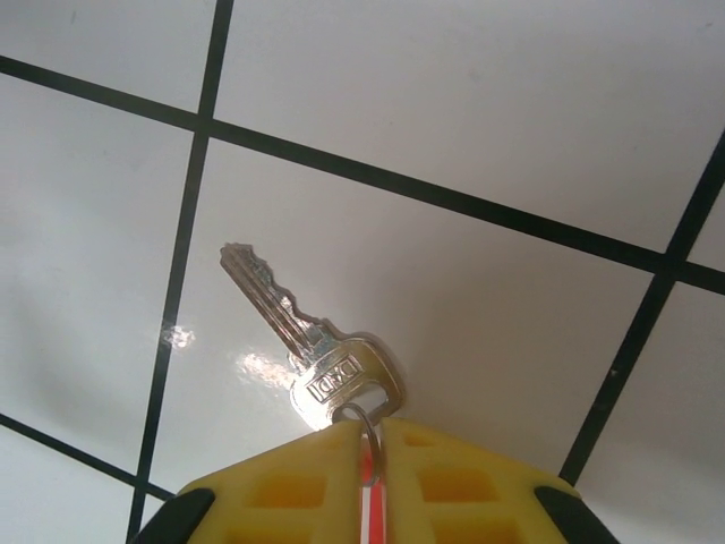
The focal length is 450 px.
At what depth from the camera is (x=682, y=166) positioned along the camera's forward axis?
7.9 cm

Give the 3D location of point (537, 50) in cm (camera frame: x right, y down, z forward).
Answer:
(3.2, -4.1, 8.1)

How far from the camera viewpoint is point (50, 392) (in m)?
0.127

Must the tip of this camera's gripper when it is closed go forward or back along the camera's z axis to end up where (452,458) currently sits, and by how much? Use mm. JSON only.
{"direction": "back", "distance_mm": 21}

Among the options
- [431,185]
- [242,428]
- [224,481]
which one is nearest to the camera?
[224,481]

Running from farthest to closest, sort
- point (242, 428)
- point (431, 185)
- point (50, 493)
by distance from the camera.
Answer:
point (50, 493) → point (242, 428) → point (431, 185)

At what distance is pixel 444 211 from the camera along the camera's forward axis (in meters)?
0.091

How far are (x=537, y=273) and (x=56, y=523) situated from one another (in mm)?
159

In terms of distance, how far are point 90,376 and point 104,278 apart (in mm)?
30

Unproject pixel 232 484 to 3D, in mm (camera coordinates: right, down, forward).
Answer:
(-19, 31, 66)

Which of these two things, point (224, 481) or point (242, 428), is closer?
point (224, 481)

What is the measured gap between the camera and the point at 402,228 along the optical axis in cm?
9.4

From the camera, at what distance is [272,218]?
0.100 m

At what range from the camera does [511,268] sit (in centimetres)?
9.0

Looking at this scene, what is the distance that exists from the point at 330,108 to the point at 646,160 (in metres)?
0.061

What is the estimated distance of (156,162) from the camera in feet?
0.342

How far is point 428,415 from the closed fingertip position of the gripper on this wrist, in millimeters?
15

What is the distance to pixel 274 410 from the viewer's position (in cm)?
11.0

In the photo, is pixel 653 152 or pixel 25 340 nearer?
pixel 653 152

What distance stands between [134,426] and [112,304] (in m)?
0.035

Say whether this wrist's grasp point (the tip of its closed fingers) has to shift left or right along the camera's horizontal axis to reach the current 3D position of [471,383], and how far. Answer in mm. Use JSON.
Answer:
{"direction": "right", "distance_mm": 22}

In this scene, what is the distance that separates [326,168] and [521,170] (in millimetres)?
39

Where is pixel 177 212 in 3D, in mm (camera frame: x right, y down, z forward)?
(-44, -15, 105)

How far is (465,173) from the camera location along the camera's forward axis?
0.290 ft

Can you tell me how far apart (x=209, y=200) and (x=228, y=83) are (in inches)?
1.02

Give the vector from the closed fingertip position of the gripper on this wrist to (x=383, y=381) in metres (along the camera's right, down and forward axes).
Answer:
(0.003, -0.011, 0.009)
